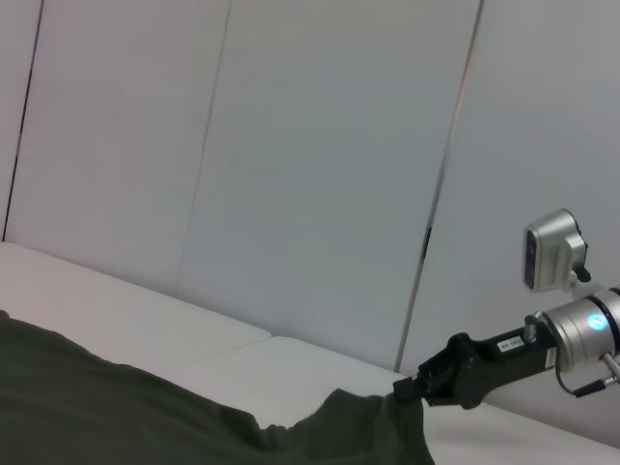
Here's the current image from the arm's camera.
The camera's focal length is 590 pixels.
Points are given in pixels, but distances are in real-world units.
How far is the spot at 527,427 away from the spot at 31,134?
37.4 in
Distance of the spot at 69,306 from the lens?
Looks like 31.3 in.
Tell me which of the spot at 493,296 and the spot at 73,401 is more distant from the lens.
Looks like the spot at 493,296.
